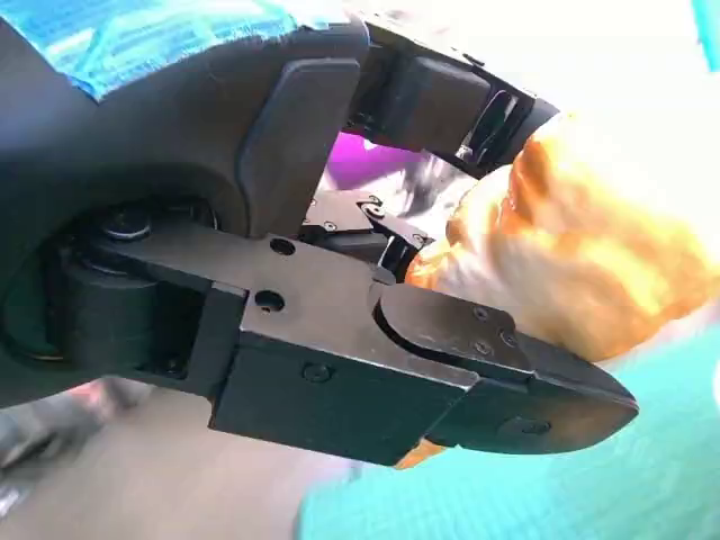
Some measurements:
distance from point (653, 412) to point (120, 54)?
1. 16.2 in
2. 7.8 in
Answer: 1.
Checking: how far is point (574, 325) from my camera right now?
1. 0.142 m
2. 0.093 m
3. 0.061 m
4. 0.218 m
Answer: 2.
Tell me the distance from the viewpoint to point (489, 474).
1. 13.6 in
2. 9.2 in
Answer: 1.
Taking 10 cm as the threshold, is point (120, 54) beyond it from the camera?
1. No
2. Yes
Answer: 1.
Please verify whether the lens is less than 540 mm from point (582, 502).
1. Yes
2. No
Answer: 1.
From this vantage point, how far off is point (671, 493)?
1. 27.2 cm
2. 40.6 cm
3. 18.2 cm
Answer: 1.
